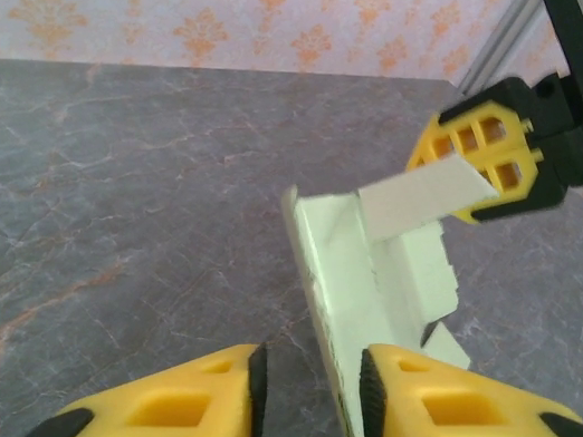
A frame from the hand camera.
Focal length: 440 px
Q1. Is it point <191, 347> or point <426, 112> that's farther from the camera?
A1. point <426, 112>

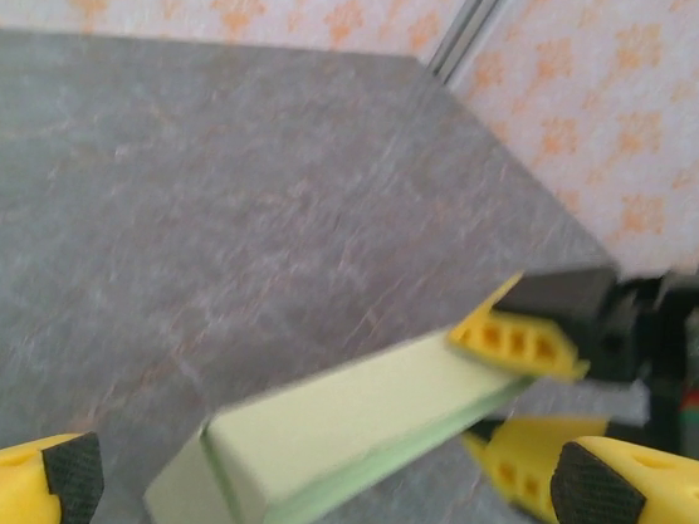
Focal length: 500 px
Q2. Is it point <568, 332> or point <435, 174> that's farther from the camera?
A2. point <435, 174>

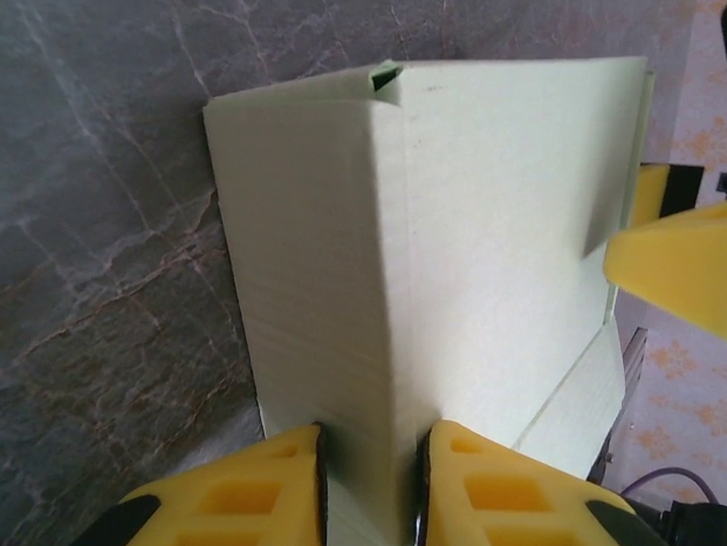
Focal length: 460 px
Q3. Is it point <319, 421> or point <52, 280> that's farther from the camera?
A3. point <319, 421>

